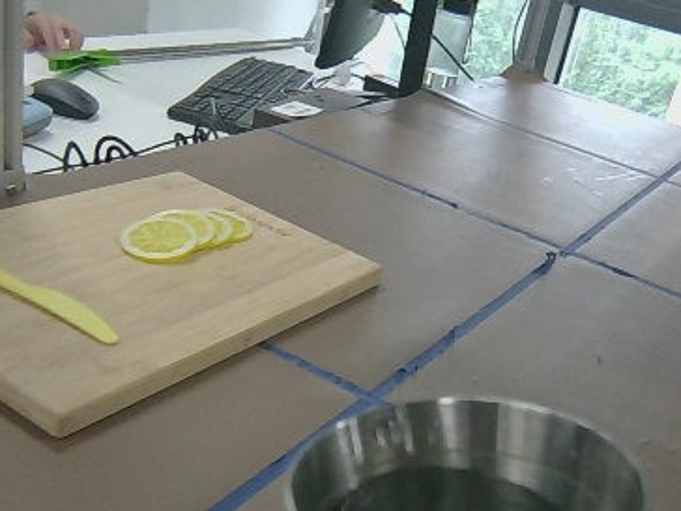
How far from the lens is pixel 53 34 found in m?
1.542

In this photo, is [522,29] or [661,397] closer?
[661,397]

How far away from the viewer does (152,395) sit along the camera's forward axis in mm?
537

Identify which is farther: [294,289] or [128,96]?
[128,96]

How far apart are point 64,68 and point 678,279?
105.3 centimetres

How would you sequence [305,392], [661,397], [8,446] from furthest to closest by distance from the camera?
[661,397]
[305,392]
[8,446]

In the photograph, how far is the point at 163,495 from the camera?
0.461 meters

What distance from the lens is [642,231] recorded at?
0.997 m

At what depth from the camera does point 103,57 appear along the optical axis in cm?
154.2

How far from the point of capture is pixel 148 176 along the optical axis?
2.804 feet

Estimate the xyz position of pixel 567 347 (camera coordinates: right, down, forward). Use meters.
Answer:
(0.186, 0.075, 0.700)

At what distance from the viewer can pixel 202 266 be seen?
2.183 feet

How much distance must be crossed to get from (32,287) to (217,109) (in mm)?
827

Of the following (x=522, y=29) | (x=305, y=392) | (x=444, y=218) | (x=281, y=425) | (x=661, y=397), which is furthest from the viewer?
(x=522, y=29)

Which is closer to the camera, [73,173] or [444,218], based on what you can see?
[73,173]

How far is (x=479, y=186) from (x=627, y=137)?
48.3 cm

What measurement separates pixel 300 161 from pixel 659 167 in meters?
0.586

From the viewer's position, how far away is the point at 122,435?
500mm

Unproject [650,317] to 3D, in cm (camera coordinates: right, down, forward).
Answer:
(28.5, 5.7, 78.4)

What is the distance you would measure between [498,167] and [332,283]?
0.496m

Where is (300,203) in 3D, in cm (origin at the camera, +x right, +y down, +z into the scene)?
(-4.0, -5.2, 87.4)

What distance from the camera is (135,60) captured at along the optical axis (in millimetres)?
1618

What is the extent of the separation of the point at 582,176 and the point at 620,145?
24.0cm
